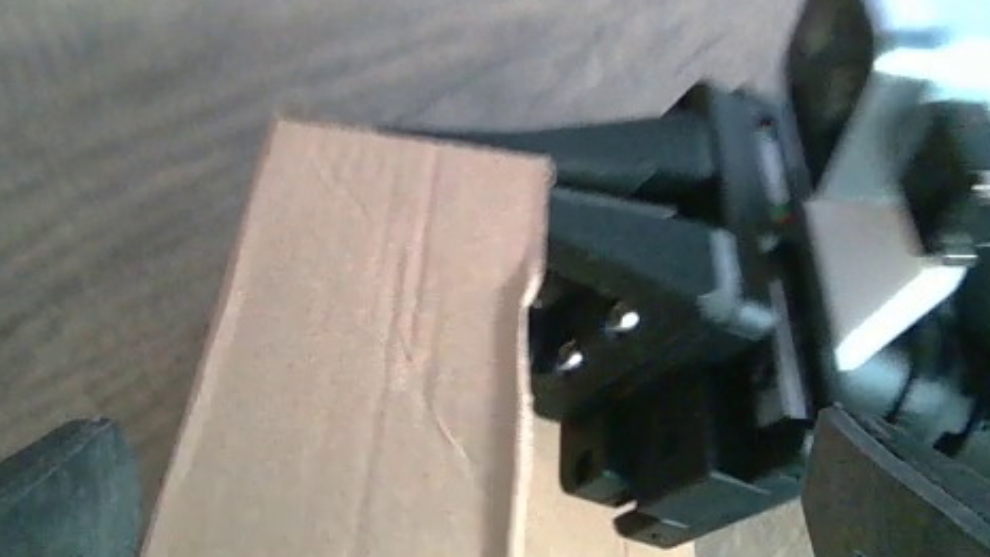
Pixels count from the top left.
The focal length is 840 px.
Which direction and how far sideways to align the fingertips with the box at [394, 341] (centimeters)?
left 1.3 cm
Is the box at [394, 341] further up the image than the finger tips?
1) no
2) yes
2
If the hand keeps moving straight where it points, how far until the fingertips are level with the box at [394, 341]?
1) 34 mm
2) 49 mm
2
